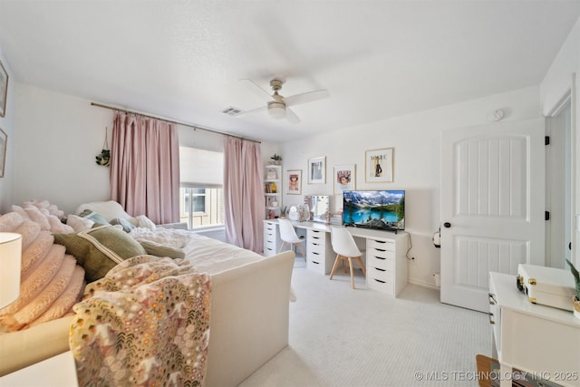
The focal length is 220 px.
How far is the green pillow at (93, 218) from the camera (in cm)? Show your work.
Opposite edges: (82, 211), (107, 224)
Physical size ~ 30.0 cm
Apparent size = sqrt((107 - 82)**2 + (224 - 211)**2) = 28 px
Distance = focal length * physical size / apparent size = 220 * 30.0 / 28 = 235.7 cm
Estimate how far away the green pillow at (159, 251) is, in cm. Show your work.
Opposite edges: (140, 243), (185, 255)
Physical size ~ 32.9 cm
Apparent size = sqrt((185 - 140)**2 + (255 - 243)**2) = 47 px
Distance = focal length * physical size / apparent size = 220 * 32.9 / 47 = 154.0 cm
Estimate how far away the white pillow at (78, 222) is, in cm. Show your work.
Opposite edges: (66, 218), (92, 227)
Physical size ~ 22.2 cm
Apparent size = sqrt((92 - 66)**2 + (227 - 218)**2) = 28 px
Distance = focal length * physical size / apparent size = 220 * 22.2 / 28 = 174.4 cm
